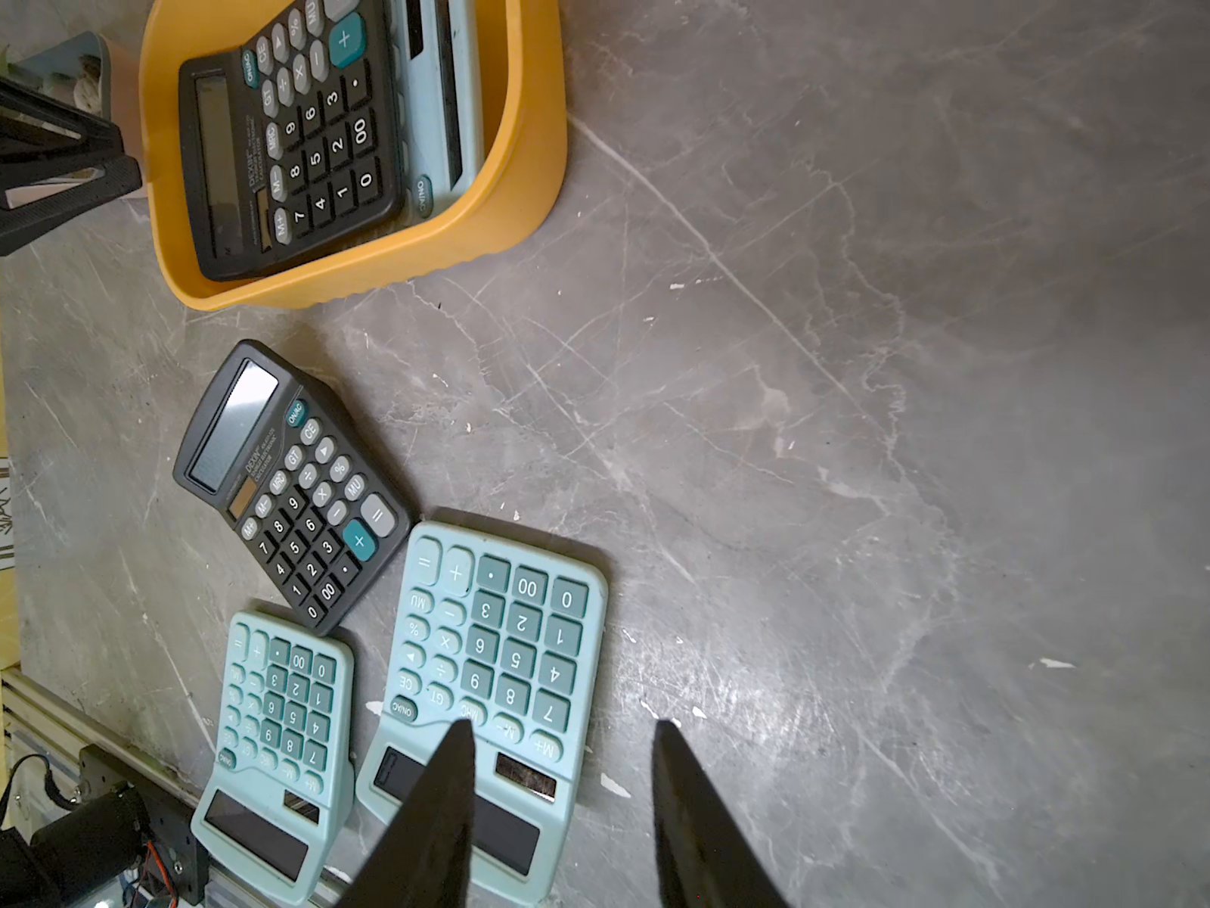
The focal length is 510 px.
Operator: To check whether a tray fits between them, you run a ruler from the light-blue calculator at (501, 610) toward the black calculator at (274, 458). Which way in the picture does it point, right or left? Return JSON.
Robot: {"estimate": "left"}
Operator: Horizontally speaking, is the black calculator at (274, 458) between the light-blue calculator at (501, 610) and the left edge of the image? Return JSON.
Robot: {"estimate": "yes"}
